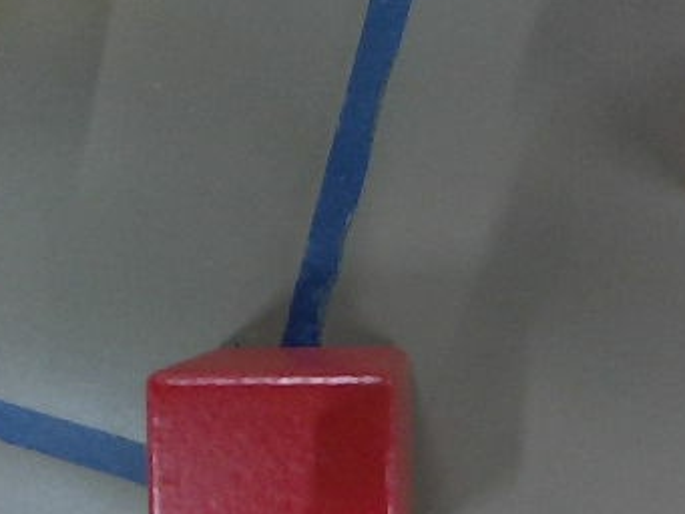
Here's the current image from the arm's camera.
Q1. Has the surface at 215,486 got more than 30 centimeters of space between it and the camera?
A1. Nope.

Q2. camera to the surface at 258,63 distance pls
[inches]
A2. That's 9.1 inches.

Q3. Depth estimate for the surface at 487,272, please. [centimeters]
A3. 22.3 centimeters.

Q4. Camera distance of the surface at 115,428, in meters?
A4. It's roughly 0.237 meters from the lens.

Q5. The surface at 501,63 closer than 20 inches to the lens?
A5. Yep.

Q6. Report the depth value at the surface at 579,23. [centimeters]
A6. It's roughly 22.1 centimeters from the lens.

